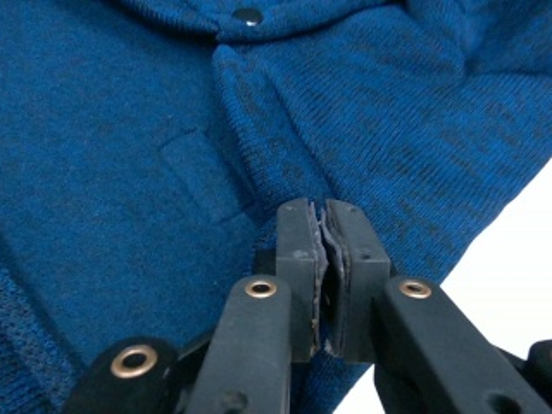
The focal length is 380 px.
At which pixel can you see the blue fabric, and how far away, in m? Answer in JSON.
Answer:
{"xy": [94, 130], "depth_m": 0.112}

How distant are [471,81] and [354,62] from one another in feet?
0.15

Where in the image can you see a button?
(249, 16)

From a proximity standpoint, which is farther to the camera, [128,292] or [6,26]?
[6,26]

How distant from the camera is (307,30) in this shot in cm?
15.6

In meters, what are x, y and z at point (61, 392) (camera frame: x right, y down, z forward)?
(-0.046, 0.040, 0.081)

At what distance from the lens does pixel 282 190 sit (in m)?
0.10

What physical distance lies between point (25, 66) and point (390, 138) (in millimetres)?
120

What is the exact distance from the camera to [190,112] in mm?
124

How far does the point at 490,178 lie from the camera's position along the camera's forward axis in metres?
0.11

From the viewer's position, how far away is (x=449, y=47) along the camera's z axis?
0.15 m

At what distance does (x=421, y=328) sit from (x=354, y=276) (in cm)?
1.8

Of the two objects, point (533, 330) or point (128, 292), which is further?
point (533, 330)

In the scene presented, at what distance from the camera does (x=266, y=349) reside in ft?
0.18

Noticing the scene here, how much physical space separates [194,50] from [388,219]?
9.7cm

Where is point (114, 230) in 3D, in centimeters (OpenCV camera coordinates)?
(-4.1, 0.6, 9.5)

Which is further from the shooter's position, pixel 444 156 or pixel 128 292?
pixel 444 156

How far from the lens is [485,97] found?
0.13 m

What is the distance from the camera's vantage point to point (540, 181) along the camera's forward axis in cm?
14.9
